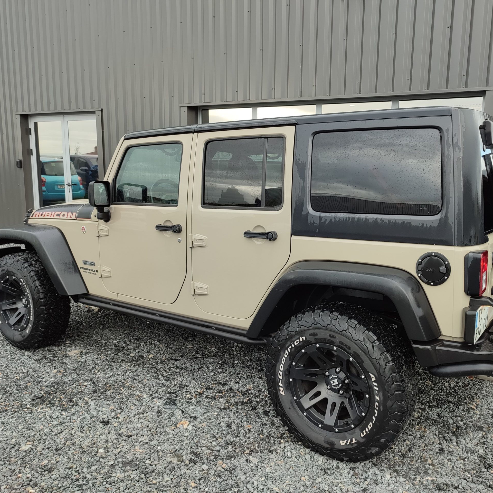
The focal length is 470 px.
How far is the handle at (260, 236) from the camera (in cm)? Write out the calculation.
Edges: (243, 235), (277, 235)
Real size ≈ 19.4 cm
Size in pixels = 277 - 243 = 34 px
Depth = focal length * real size / size in pixels = 470 * 19.4 / 34 = 268.2 cm
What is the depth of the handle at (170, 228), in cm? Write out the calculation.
Edges: (155, 228), (181, 228)
Real size ≈ 17.3 cm
Size in pixels = 181 - 155 = 26 px
Depth = focal length * real size / size in pixels = 470 * 17.3 / 26 = 312.7 cm
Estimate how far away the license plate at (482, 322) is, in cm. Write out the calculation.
Edges: (487, 305), (473, 343)
Real size ≈ 19.9 cm
Size in pixels = sqrt((487 - 473)^2 + (343 - 305)^2) = 40 px
Depth = focal length * real size / size in pixels = 470 * 19.9 / 40 = 233.8 cm
